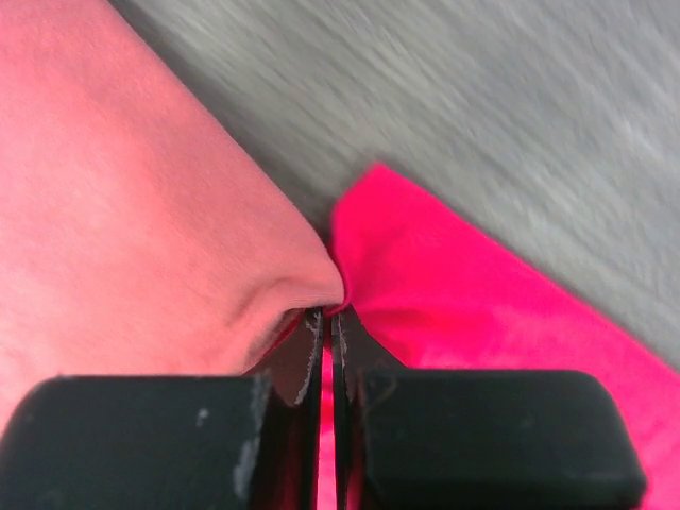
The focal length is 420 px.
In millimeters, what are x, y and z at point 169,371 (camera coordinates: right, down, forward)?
(-67, 45, 162)

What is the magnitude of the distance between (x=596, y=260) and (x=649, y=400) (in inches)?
2.91

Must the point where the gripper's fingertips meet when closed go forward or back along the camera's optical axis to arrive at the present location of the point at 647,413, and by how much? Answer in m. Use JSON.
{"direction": "forward", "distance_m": 0.033}

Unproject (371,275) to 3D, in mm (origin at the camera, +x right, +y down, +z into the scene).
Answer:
(11, 6, 148)

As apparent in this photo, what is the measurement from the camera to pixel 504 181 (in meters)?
0.145

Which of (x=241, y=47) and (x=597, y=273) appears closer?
(x=241, y=47)

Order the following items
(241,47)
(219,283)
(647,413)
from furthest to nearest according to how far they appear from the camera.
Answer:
(647,413) → (219,283) → (241,47)

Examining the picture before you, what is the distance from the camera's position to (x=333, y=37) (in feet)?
0.413

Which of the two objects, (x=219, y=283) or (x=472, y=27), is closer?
(x=472, y=27)

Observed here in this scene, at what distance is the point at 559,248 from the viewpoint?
0.511 ft

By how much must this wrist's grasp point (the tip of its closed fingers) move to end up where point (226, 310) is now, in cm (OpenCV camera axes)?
(-3.8, 0.1, 0.2)

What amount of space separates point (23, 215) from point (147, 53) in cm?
6.9

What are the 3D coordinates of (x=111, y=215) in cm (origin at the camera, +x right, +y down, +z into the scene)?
(-7.7, -1.4, 13.9)

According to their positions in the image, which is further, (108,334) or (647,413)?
(647,413)

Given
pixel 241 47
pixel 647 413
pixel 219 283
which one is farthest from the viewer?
pixel 647 413

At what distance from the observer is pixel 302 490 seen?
0.066 metres

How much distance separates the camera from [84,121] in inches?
4.97

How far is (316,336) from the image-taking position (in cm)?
10.6

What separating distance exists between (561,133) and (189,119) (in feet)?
0.400

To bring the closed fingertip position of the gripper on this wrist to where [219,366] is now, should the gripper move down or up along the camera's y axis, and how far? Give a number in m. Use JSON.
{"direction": "down", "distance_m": 0.023}

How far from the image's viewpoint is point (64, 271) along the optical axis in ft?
0.479

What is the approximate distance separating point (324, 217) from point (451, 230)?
4.5 cm

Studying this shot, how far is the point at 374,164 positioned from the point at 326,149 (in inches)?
0.66

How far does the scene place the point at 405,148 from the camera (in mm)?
139

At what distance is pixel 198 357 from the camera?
0.159 m

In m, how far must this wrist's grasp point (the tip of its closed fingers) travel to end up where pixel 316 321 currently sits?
0.030

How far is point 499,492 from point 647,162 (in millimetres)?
159
